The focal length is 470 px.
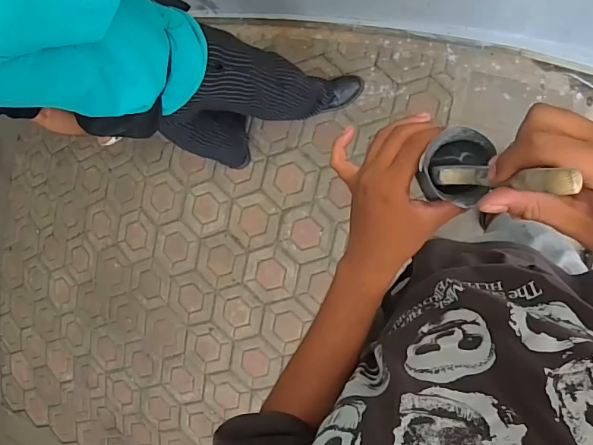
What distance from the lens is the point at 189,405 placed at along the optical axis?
1.683 m

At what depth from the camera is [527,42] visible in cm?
130.4

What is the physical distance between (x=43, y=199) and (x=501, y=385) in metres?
1.991

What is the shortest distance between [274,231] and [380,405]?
1.319 metres

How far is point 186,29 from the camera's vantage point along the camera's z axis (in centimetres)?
77.7

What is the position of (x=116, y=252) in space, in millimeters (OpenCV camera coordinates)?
(-715, 111, 1739)

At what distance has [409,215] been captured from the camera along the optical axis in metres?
0.396

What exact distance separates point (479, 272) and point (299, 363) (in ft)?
0.698

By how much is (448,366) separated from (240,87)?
2.571 feet

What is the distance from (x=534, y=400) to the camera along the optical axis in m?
0.257

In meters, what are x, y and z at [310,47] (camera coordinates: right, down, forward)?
(0.028, -0.605, 1.549)

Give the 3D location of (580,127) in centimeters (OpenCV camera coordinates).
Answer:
(16.0, -5.7, 22.8)

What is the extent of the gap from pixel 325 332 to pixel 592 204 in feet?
0.918

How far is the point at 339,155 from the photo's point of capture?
43.4cm

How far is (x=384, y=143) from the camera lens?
15.86 inches

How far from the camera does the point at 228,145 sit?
1494mm

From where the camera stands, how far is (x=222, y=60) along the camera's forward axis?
87.9cm
